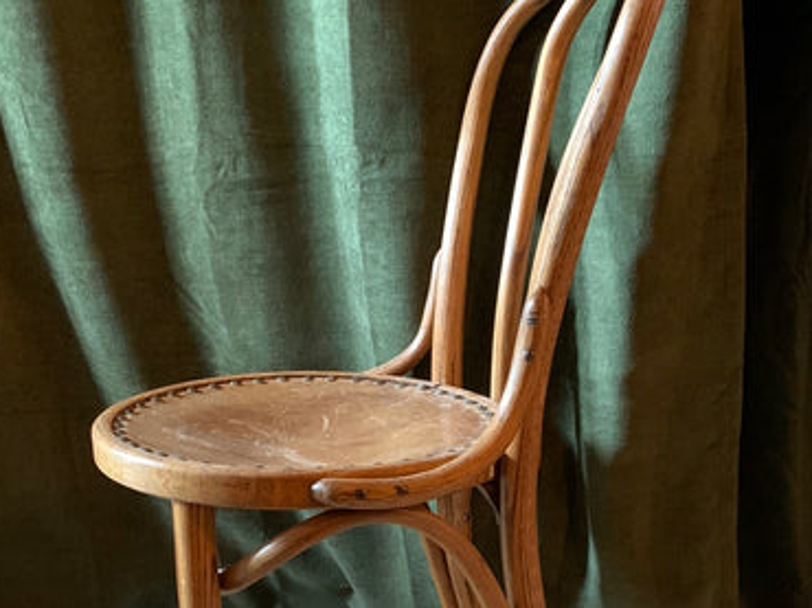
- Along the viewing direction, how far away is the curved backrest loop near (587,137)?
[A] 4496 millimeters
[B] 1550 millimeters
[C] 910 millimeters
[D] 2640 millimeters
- B
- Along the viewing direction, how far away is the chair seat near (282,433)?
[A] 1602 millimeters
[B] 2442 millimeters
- A
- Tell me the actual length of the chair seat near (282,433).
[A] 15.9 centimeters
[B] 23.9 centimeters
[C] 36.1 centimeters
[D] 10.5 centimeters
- C
